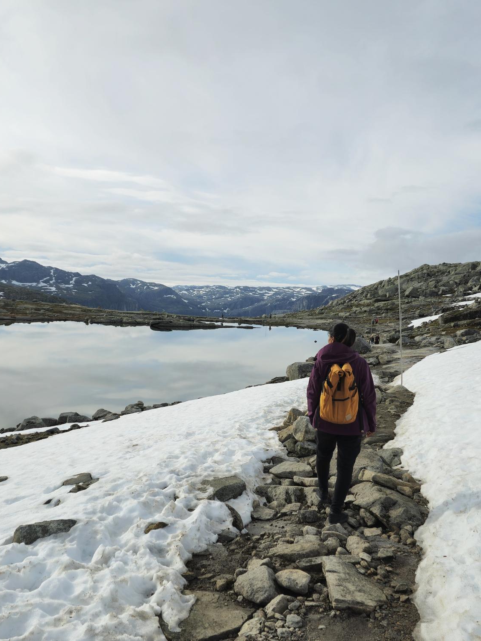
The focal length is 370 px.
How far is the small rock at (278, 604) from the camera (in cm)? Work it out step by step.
Opposite edges: (267, 616), (288, 596)
True span: about 37.4 cm
Span in the image = sqrt((288 - 267)^2 + (616 - 596)^2) = 29 px
Depth = focal length * true span / span in the image = 370 * 37.4 / 29 = 477.2 cm
